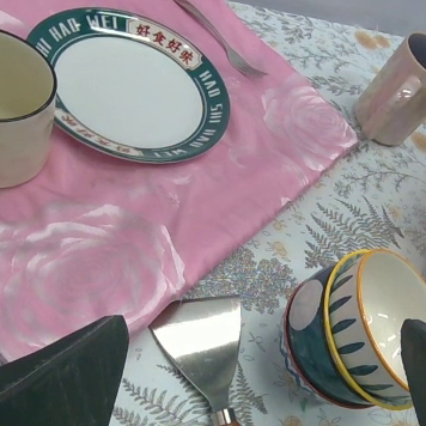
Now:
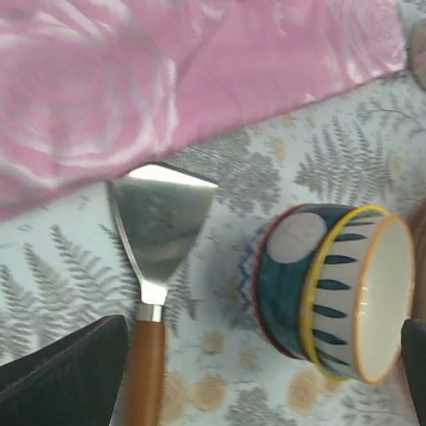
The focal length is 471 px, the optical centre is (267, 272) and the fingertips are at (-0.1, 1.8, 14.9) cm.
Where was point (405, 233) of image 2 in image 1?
[395, 259]
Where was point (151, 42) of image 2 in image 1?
[143, 221]
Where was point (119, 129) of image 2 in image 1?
[141, 288]
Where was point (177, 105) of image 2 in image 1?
[179, 253]
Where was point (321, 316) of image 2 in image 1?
[348, 354]
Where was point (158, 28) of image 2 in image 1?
[145, 209]
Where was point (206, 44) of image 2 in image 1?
[185, 203]
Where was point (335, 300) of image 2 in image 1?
[351, 336]
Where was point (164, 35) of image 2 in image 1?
[151, 211]
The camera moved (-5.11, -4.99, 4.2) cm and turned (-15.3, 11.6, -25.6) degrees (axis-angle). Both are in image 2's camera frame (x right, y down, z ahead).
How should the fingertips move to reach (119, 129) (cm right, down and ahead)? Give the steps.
Match in image 1: (141, 288)
Lens distortion: small
Without the rotation = (141, 288) rotated by (15.3, -11.6, 25.6) degrees = (62, 73)
Disparity in x = 62 - 119 = -57 px
Pixels from centre = 62 - 267 = -205 px
Depth = (focal length * move right - pixels from centre * move ahead) / disparity = (471 * (-5.11) - (-205) * 4.2) / (-57) = (-2406.81 - (-861)) / (-57) = -1545.81 / (-57) = 27.1 cm
Right of the camera = (x - centre x) * depth / focal length = (119 - 267) * 27.1 / 471 = -8.5 cm
Down from the camera = (y - centre y) * depth / focal length = (129 - 272) * 27.1 / 471 = -8.2 cm
From the fingertips = (right, down, depth) - fingertips = (-8.5, -8.2, 27.1) - (-0.1, 1.8, 14.9) = (-8.4, -10.0, 12.2) cm
Between the fingers? no
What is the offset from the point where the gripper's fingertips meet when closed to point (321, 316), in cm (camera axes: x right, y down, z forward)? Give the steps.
Match in image 1: (348, 354)
Lens distortion: small
Without the rotation = (348, 354) rotated by (15.3, -11.6, 25.6) degrees = (239, 236)
Disparity in x = 239 - 321 = -82 px
Pixels from centre = 239 - 267 = -28 px
Depth = (focal length * move right - pixels from centre * move ahead) / disparity = (471 * (-5.11) - (-28) * 4.2) / (-82) = (-2406.81 - (-117.6)) / (-82) = -2289.21 / (-82) = 27.9 cm
Right of the camera = (x - centre x) * depth / focal length = (321 - 267) * 27.9 / 471 = 3.2 cm
Down from the camera = (y - centre y) * depth / focal length = (316 - 272) * 27.9 / 471 = 2.6 cm
From the fingertips = (right, down, depth) - fingertips = (3.2, 2.6, 27.9) - (-0.1, 1.8, 14.9) = (3.3, 0.8, 13.0) cm
Between the fingers? no
